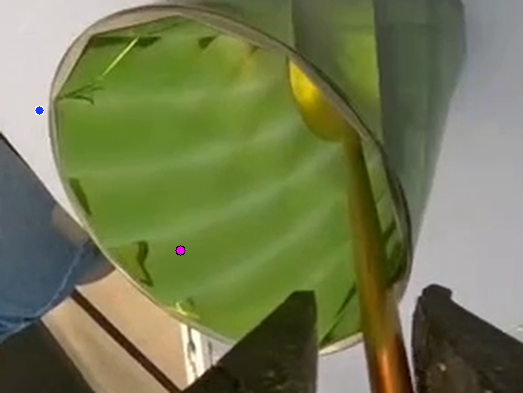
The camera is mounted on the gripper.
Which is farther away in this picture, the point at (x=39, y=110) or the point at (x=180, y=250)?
the point at (x=39, y=110)
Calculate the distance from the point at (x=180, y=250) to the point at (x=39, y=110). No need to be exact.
about 182 mm
